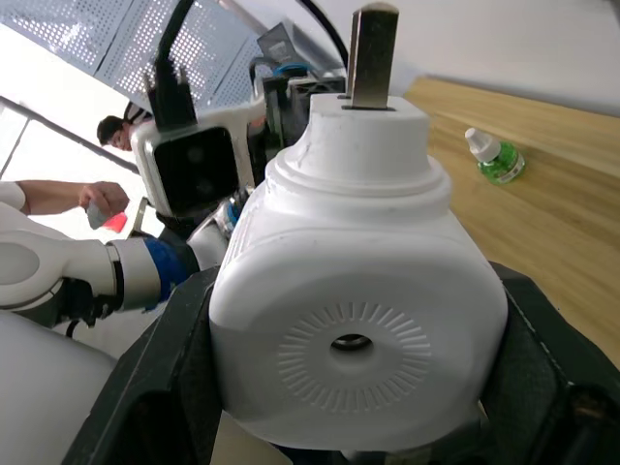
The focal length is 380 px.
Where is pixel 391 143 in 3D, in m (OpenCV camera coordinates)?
(0.014, -0.015, 0.065)

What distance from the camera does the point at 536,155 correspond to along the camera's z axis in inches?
17.78

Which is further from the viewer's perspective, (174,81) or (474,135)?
(474,135)

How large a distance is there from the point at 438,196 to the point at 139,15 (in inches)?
49.67

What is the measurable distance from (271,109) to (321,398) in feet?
0.492

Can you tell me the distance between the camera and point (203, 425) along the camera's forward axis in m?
0.069

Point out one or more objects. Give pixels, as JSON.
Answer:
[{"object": "person", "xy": [108, 130]}]

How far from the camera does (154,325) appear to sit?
2.74 inches

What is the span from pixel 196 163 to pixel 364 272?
13.7 cm

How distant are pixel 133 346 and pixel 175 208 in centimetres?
12.4

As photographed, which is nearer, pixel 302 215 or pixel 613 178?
pixel 302 215

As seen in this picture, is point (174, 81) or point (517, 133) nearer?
point (174, 81)

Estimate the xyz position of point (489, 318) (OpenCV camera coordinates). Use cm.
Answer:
(3.3, 1.6, 6.9)

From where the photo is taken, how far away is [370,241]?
0.208 feet

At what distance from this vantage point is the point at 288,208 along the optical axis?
71 mm

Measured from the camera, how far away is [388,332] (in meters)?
0.071

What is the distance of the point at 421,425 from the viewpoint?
0.081 meters

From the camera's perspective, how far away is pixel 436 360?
0.241 ft
